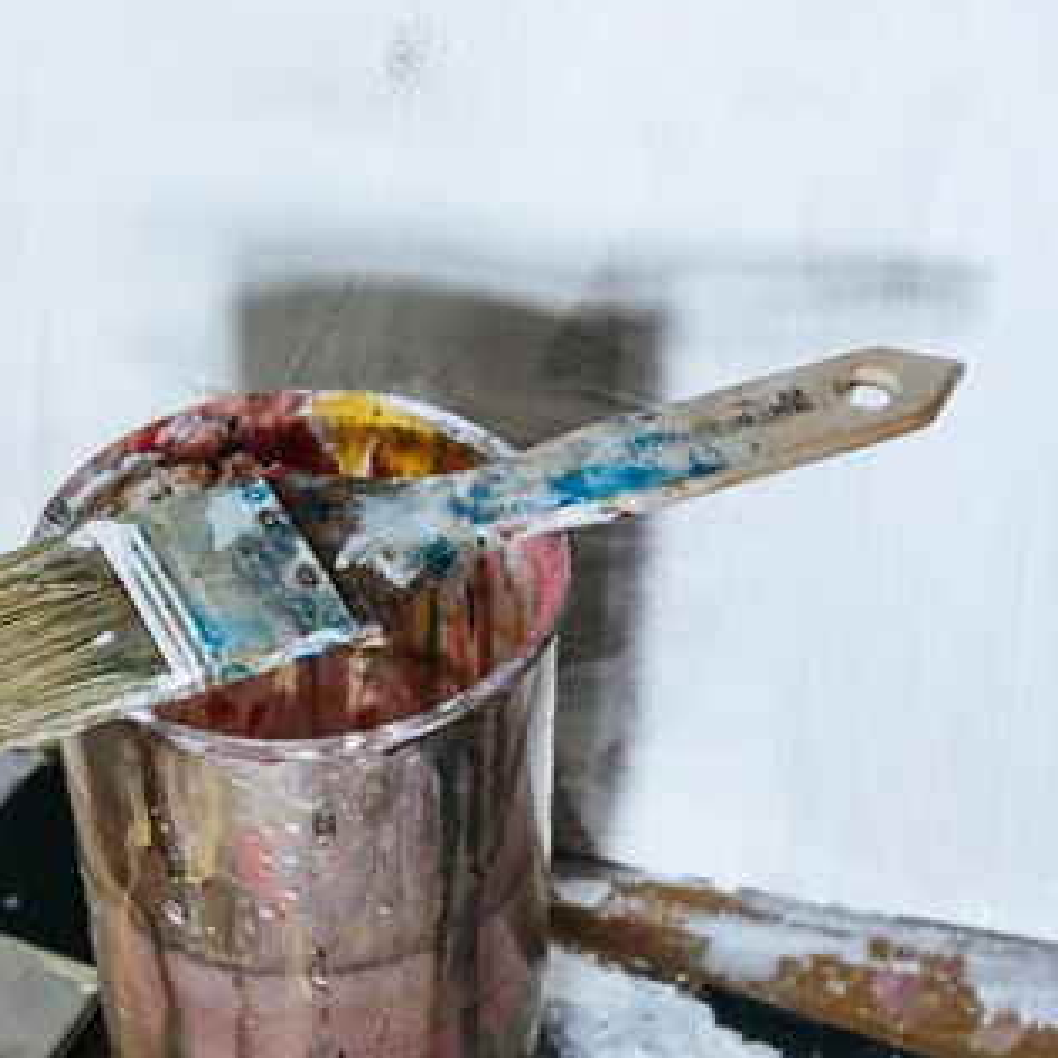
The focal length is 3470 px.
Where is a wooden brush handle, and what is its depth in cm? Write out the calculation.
Location: (646, 458)
Edges: (337, 545), (955, 371)
Size in pixels = sqrt((955 - 337)^2 + (545 - 371)^2) = 642 px
True size: about 12.4 cm
Depth = focal length * true size / size in pixels = 3470 * 12.4 / 642 = 67.0 cm
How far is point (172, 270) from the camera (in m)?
0.80
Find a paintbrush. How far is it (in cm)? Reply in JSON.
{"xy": [371, 542], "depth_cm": 67.1}
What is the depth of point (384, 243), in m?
0.77
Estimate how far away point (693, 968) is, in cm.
80.1
